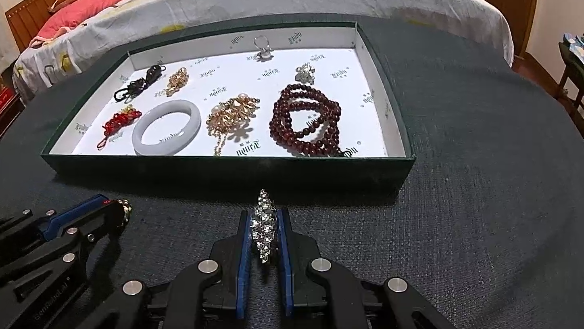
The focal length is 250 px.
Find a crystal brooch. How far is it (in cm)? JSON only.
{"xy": [264, 229], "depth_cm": 12.7}
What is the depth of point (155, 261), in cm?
13.5
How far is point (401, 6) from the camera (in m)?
0.374
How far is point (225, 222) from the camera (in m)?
0.148
